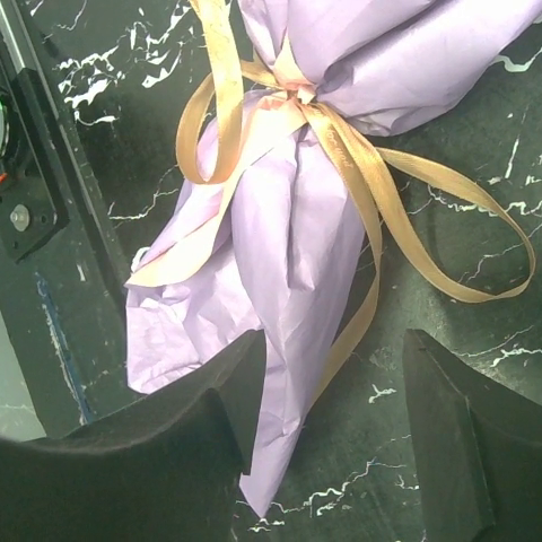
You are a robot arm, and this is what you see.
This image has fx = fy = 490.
required lateral move for the ribbon at (x=287, y=110) - Left.
lateral move to align with the gathered wrapping paper at (x=367, y=64) - 1.3 cm to the right.
the gathered wrapping paper at (x=367, y=64) along-axis distance ahead of gripper - 9.0 cm.
